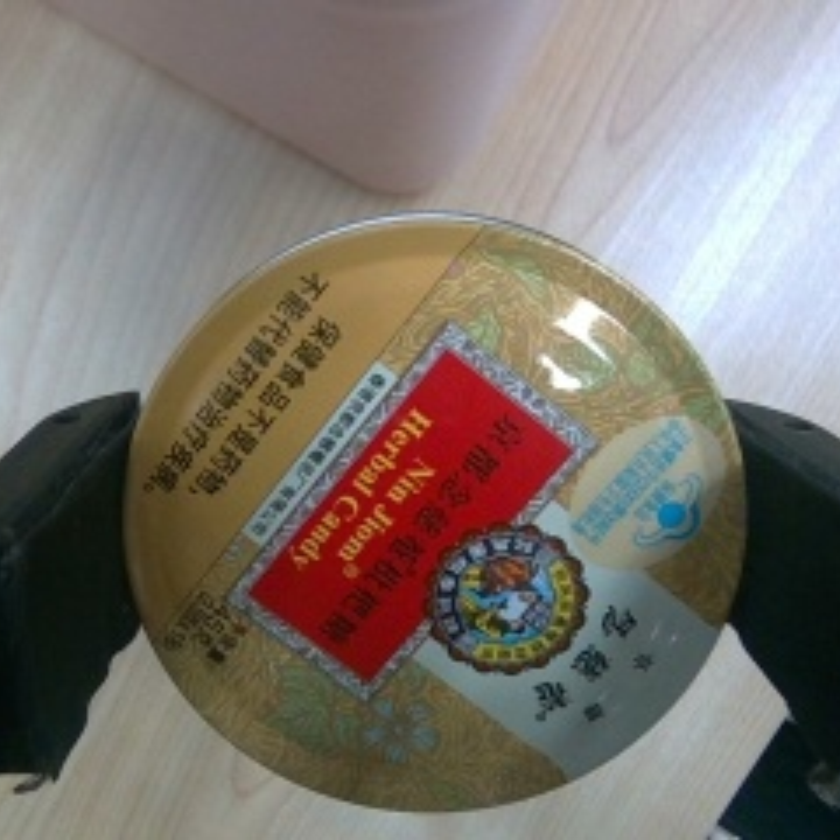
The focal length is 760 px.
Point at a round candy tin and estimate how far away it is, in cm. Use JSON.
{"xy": [435, 467], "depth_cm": 8.0}
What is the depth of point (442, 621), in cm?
8.3
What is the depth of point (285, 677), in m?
0.09
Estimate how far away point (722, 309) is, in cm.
20.8
